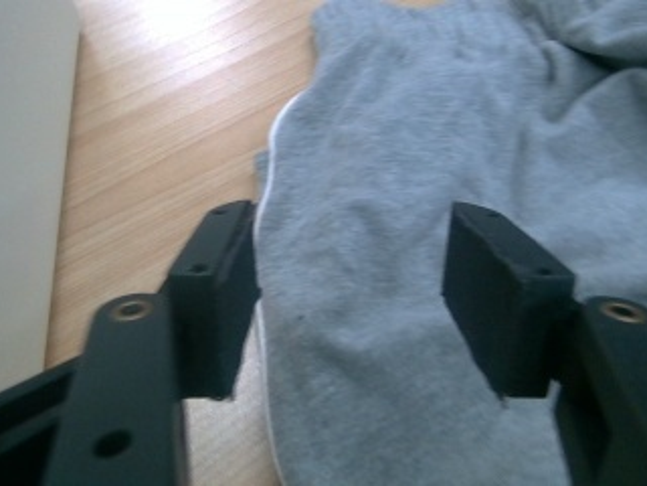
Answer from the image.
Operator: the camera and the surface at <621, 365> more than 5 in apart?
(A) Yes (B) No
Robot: (B)
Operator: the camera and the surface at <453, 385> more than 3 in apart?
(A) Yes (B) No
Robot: (A)
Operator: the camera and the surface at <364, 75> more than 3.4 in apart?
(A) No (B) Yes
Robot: (B)
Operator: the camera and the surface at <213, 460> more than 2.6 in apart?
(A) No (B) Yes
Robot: (B)
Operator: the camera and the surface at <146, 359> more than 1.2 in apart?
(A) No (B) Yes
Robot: (B)
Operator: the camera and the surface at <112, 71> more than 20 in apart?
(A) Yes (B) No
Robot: (B)
